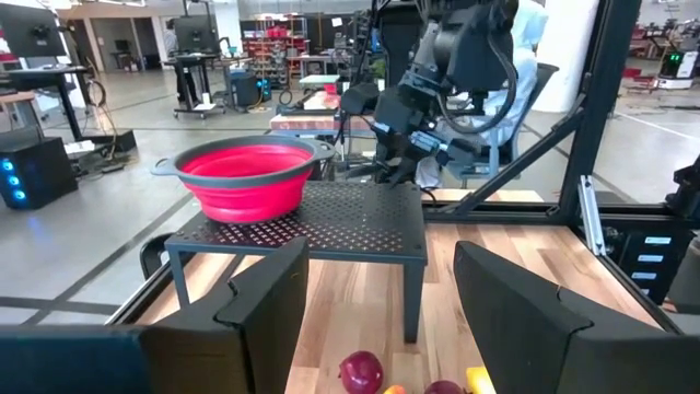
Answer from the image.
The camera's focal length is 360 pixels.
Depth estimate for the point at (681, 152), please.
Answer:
370.2 centimeters.
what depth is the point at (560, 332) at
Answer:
6.1 centimeters or so.
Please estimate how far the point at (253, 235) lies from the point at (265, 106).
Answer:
Roughly 513.5 centimeters in a straight line.
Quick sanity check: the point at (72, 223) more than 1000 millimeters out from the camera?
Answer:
Yes
